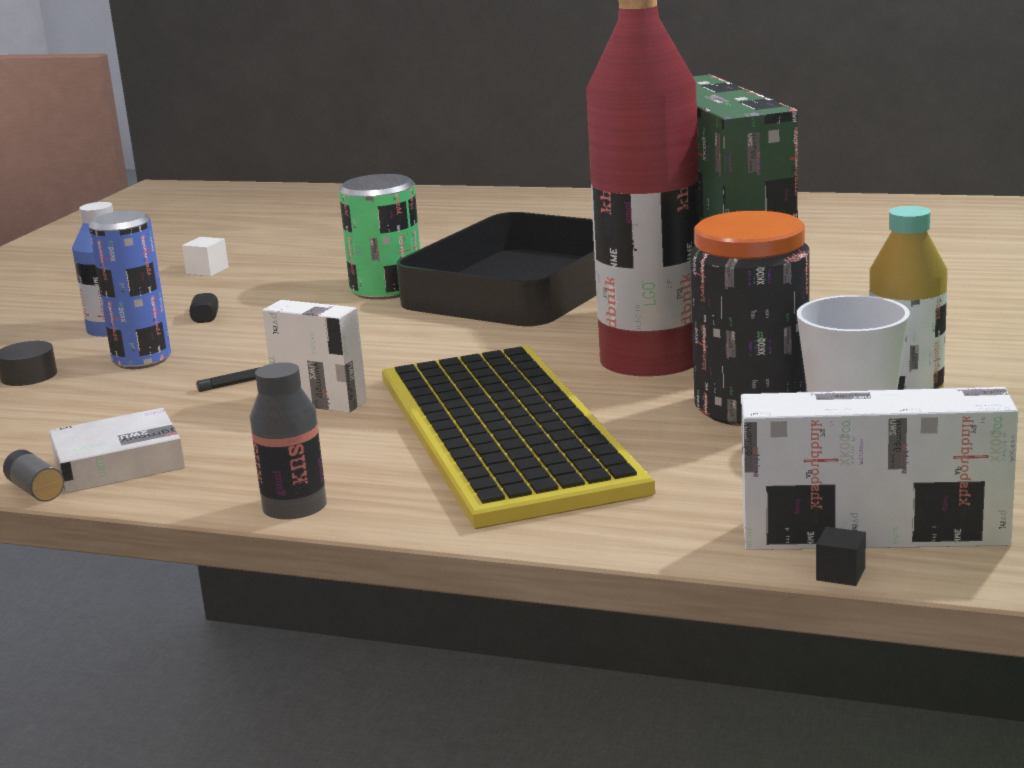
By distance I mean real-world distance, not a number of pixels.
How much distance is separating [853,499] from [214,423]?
1.765 feet

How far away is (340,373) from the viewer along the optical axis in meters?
1.258

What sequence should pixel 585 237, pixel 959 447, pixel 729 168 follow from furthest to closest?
pixel 585 237, pixel 729 168, pixel 959 447

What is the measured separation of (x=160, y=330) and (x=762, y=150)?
554mm

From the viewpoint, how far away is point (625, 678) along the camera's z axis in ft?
6.973

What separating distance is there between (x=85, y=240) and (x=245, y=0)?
607 mm

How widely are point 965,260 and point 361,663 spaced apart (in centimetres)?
107.0

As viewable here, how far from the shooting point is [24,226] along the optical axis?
4410 mm

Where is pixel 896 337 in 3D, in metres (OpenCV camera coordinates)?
(0.270, -0.033, 1.105)

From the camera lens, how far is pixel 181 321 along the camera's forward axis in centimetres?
152.3

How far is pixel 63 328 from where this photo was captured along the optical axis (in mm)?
1527

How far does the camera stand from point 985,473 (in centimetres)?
96.7

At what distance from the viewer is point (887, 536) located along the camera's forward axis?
0.989 metres

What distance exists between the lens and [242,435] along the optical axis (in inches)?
48.83

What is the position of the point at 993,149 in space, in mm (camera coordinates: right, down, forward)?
(530, -258, 1729)

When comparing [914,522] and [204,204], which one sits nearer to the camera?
[914,522]

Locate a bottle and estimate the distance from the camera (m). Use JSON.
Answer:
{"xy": [643, 195], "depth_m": 1.245}
